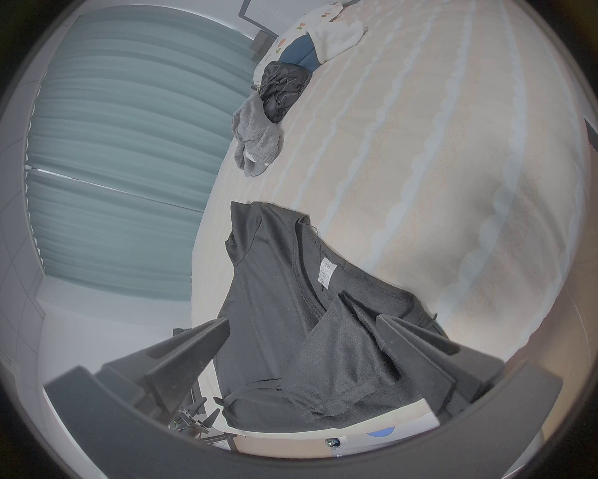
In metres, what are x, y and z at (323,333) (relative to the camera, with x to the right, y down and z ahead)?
(0.027, 0.101, 0.158)

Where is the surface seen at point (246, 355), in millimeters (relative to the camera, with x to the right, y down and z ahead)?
(-108, 241, 284)

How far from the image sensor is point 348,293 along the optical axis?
0.157 metres

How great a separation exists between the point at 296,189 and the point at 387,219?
0.164m

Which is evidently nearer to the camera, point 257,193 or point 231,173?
point 257,193

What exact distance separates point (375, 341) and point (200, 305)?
921mm

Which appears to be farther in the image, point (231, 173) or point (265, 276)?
point (231, 173)

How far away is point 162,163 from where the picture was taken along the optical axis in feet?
3.683

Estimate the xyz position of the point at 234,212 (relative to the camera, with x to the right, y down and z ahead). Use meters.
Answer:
(-0.159, -0.068, 0.378)

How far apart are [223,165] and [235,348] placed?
112.8 centimetres

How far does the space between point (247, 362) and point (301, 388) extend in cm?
18.5

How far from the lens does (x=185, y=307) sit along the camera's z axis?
2071 millimetres

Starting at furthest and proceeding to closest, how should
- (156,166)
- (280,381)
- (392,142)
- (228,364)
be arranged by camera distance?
(156,166) > (228,364) > (280,381) > (392,142)

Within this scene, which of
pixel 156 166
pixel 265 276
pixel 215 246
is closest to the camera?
pixel 265 276

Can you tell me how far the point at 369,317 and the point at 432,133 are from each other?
18.6 cm

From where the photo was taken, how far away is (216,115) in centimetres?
110.5

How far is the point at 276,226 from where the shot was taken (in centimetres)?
27.4

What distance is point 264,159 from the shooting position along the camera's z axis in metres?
0.353

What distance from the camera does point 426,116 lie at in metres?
0.113

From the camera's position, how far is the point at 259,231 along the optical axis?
1.047 ft

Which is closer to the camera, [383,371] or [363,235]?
[383,371]

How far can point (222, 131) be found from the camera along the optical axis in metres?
1.208

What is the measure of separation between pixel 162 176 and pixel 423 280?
187.6 centimetres
